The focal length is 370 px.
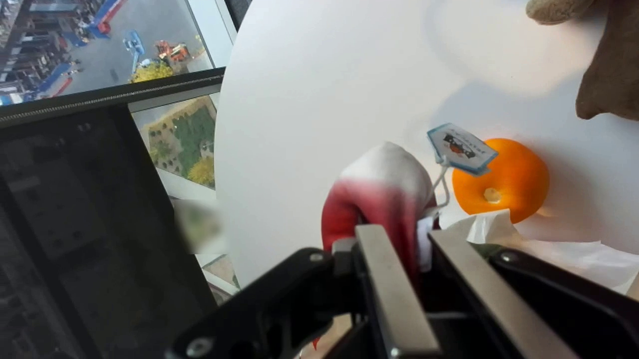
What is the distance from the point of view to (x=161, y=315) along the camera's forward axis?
1.13m

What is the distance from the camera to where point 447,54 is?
335mm

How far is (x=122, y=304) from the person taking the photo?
1063 millimetres

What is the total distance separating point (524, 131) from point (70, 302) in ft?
3.73

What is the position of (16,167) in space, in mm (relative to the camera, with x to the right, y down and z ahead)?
(-762, -36, 917)

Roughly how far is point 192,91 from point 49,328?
0.83 m

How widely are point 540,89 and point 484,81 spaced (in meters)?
0.04

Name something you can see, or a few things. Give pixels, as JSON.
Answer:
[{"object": "dangling tag", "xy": [462, 149]}]

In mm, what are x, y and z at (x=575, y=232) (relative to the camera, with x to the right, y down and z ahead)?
(227, 46, 326)

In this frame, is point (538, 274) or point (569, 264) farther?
point (569, 264)

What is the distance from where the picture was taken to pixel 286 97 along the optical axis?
0.47 m

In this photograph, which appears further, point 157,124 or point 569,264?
point 157,124

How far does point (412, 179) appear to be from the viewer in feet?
0.49

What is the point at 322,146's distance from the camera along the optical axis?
0.47m

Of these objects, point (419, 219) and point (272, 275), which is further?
point (419, 219)

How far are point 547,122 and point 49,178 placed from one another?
1.12 m

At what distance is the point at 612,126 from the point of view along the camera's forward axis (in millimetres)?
283

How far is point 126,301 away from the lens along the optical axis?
107.1 cm
